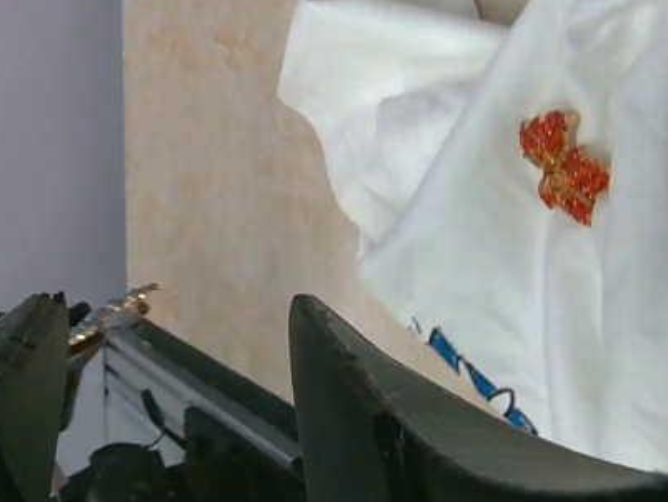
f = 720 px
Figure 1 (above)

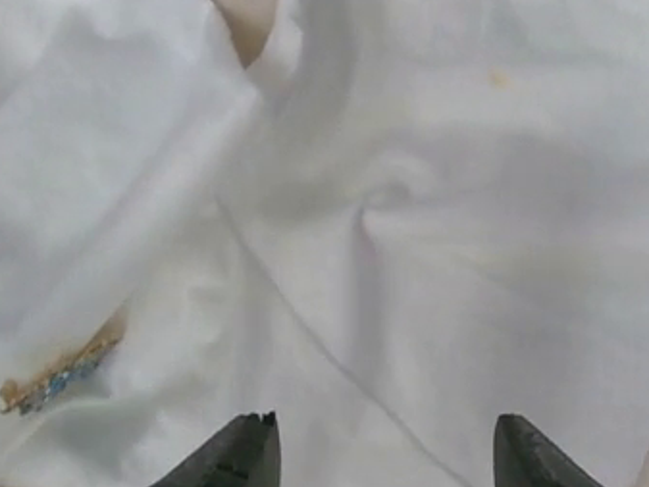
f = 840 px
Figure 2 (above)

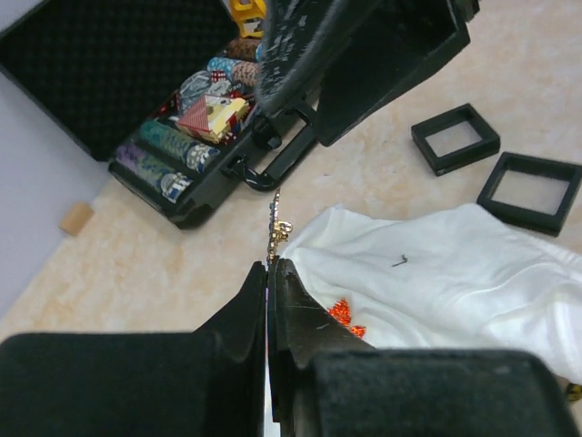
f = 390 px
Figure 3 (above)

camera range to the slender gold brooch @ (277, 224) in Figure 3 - 15.6 cm
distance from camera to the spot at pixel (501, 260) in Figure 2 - 24.7 cm
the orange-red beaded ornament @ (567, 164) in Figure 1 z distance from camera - 28.3 cm
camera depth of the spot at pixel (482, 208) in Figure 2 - 24.9 cm
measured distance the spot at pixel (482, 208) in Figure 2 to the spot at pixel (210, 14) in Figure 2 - 10.9 cm
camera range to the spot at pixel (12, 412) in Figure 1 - 9.6 cm
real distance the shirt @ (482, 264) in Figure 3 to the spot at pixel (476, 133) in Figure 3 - 20.4 cm
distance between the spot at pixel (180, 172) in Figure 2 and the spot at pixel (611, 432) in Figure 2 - 14.6 cm
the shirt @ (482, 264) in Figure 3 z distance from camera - 30.1 cm
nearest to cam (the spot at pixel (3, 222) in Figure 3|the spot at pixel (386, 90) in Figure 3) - the spot at pixel (386, 90) in Figure 3
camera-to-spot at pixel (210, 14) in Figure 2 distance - 28.0 cm
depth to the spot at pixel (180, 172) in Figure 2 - 24.4 cm
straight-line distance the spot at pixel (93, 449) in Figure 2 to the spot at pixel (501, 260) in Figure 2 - 14.5 cm
